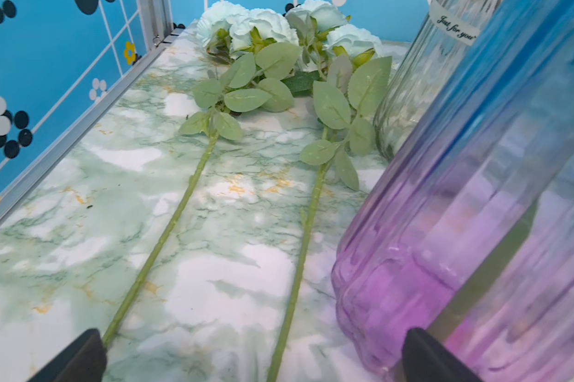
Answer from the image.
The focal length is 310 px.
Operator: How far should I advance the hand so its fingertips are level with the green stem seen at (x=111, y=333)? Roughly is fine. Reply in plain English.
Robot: Roughly 0.05 meters ahead of the tips.
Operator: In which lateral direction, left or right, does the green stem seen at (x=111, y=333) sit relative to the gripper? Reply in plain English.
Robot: Left, judging by the image.
